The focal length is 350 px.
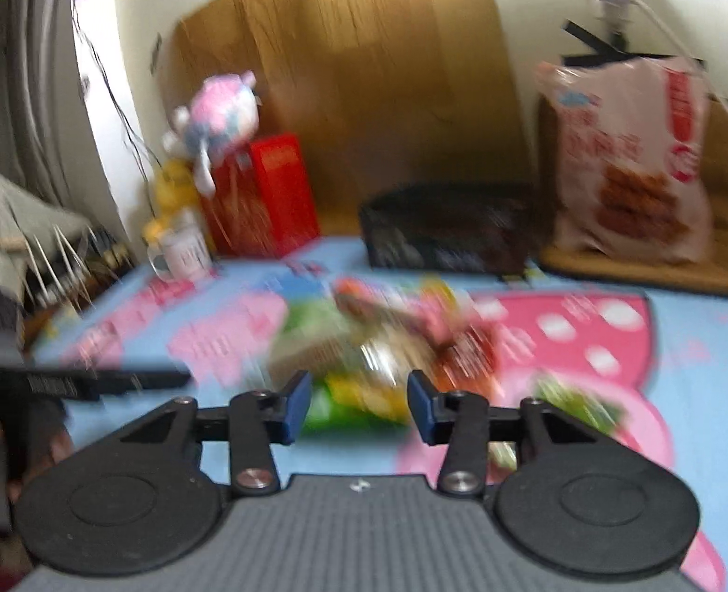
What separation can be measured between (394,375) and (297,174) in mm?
428

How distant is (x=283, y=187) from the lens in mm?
520

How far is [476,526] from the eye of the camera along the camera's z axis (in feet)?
0.147

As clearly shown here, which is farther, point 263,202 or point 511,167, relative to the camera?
point 263,202

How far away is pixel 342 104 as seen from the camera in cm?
48.6

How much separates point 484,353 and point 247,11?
65.9cm

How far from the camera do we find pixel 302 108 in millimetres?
523

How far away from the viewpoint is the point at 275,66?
0.498 m

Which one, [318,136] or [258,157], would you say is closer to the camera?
[258,157]

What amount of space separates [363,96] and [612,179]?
363mm

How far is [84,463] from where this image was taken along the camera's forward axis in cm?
4.7

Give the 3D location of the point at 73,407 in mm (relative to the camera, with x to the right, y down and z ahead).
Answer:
(-368, 142, 312)

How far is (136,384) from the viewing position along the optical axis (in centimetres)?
15.8

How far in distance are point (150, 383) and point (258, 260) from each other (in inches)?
17.15

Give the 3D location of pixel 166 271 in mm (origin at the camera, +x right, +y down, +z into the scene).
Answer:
(-369, -46, 577)

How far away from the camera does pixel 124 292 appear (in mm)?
620

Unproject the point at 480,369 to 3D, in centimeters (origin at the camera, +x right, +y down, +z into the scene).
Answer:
(8.4, 5.3, 23.9)

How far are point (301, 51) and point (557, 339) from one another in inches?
21.47

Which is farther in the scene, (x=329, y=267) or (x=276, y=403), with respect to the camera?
(x=329, y=267)

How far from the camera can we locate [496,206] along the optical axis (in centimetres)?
32.7

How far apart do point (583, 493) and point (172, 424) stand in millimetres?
90

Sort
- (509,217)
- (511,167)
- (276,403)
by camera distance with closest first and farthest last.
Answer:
(276,403) < (509,217) < (511,167)

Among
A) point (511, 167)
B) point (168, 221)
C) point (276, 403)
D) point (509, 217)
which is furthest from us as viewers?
point (168, 221)
